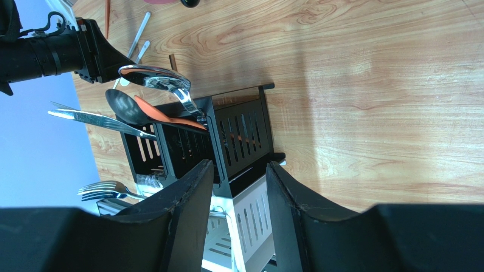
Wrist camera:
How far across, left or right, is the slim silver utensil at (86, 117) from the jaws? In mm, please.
left: 196
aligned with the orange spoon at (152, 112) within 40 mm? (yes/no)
No.
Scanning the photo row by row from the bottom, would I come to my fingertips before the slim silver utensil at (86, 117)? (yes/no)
Yes.
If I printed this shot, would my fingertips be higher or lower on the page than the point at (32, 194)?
Higher.
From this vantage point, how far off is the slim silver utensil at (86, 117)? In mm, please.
311
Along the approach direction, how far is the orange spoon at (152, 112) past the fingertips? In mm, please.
92
